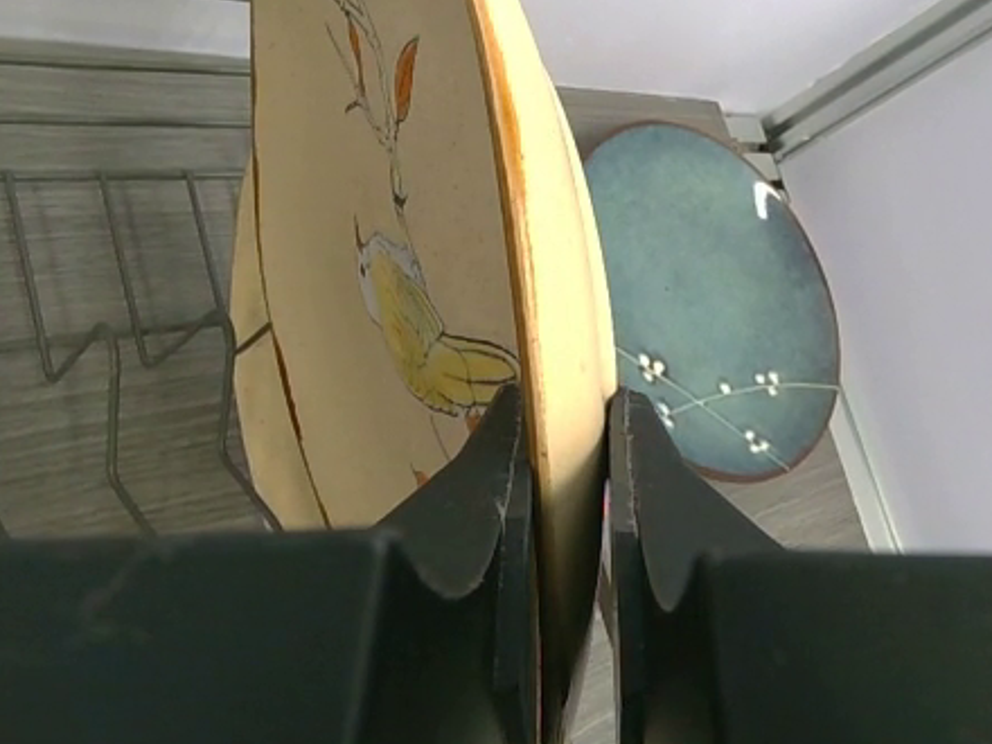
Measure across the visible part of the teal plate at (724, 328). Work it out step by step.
Actual size ≈ 21.1 cm
Edges: (691, 129), (748, 479)
Size in the image = sqrt((748 - 691)^2 + (479 - 129)^2) = 355 px
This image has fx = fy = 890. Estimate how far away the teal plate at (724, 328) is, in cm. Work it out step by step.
Depth = focal length * actual size / size in the image = 890 * 21.1 / 355 = 52.9 cm
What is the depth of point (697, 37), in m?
0.514
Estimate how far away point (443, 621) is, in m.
0.047
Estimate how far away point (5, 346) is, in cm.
29.9
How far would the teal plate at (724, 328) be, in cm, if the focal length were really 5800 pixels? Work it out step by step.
Depth = focal length * actual size / size in the image = 5800 * 21.1 / 355 = 344.7 cm
